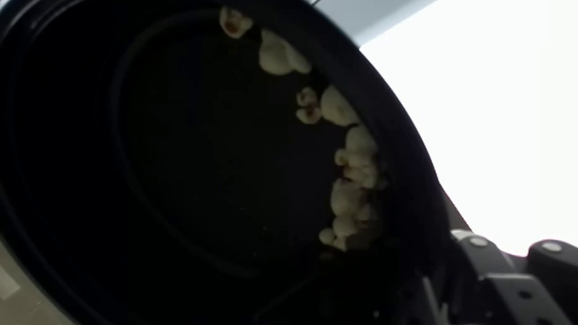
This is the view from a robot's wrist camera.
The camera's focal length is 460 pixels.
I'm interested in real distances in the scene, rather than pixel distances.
Question: Please compute the straight-line distance between point x=190, y=146 and point x=411, y=63.
Answer: 16.4 inches

Question: Please compute the straight-line distance between point x=557, y=103 and point x=254, y=213.
Answer: 16.8 inches

Question: Please compute the straight-line distance between point x=258, y=128 and point x=256, y=245.
Answer: 2.4 inches

Question: Quick one: depth of point x=254, y=213?
Answer: 8.1 inches

Question: Figure out whether point x=523, y=317 or point x=190, y=146 is nearer the camera.
Answer: point x=523, y=317

